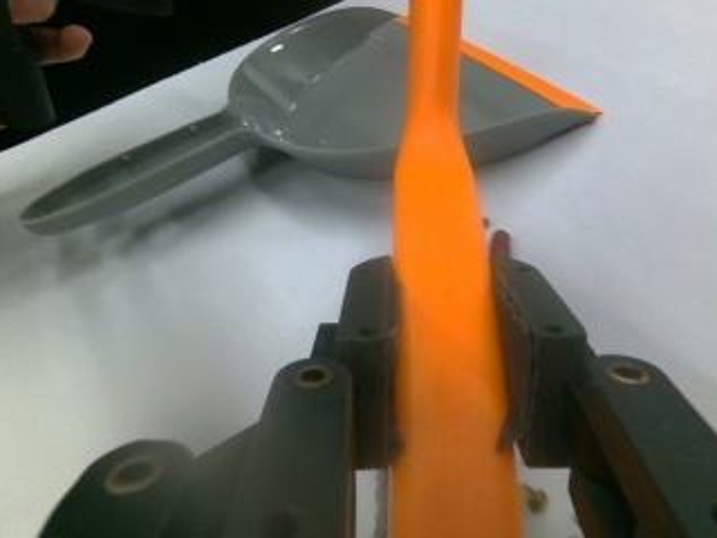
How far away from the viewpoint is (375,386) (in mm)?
75

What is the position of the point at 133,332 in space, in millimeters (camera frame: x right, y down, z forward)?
(-95, 27, 215)

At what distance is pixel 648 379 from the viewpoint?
63 millimetres

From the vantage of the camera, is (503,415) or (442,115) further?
(442,115)

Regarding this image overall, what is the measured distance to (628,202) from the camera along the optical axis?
0.618 feet

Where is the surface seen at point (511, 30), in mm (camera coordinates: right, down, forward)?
(98, -152, 302)

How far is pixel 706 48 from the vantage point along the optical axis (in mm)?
239

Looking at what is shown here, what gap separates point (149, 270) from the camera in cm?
23.9

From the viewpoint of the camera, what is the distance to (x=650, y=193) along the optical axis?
0.617 feet

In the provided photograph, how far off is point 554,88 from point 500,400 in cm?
21.8

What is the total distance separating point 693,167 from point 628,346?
0.309 feet

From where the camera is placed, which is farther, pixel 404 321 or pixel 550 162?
pixel 550 162

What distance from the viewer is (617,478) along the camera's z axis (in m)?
0.06

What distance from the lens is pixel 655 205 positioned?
184mm

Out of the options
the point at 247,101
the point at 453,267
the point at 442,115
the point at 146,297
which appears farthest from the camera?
the point at 247,101

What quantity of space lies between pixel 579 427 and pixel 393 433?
0.093 ft

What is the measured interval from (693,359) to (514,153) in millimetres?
117

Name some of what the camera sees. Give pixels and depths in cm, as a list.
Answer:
- handle (442, 279): 8.9 cm
